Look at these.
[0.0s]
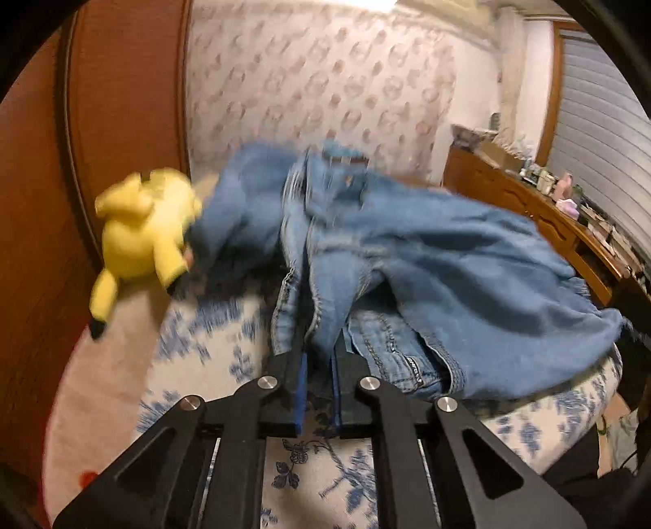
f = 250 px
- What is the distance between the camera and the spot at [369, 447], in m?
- about 0.128 m
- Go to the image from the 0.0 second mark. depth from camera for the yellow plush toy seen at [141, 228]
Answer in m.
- about 0.408 m
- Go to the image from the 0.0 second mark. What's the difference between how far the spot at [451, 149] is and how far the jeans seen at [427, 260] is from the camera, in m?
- about 1.612 m
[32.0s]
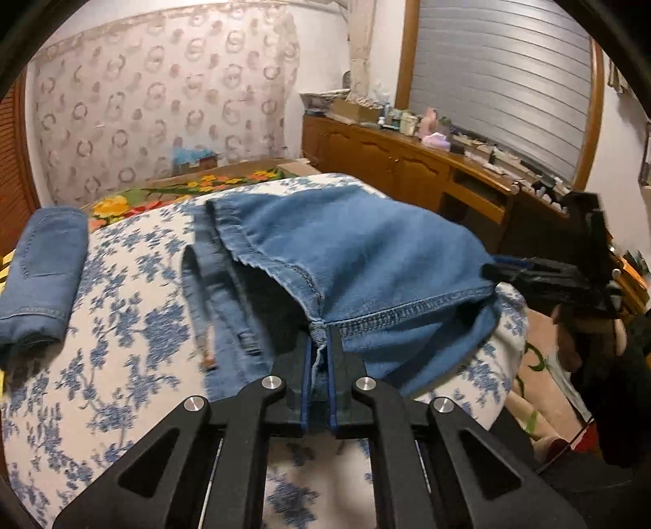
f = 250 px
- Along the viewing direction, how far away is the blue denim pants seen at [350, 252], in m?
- about 0.179 m
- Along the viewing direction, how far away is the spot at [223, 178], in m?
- about 1.158 m
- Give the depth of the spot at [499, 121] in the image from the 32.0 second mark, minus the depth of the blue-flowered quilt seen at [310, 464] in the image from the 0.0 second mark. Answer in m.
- 0.952 m
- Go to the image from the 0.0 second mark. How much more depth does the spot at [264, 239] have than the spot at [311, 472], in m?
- about 0.083 m
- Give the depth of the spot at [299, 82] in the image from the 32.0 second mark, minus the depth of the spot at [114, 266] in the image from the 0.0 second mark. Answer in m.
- 1.268 m
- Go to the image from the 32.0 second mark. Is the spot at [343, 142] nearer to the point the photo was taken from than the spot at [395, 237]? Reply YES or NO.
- NO
